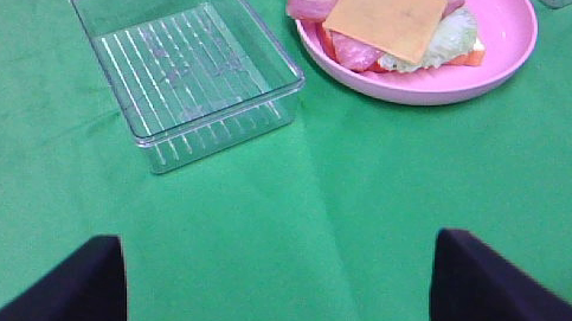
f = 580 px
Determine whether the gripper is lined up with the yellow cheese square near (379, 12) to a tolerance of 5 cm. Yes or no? no
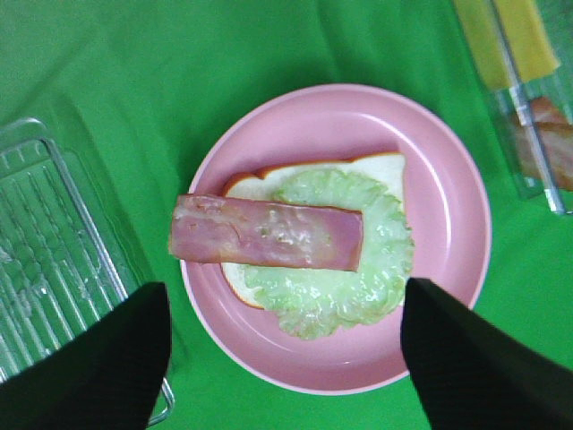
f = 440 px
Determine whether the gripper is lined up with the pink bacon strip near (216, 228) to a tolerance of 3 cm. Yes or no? no
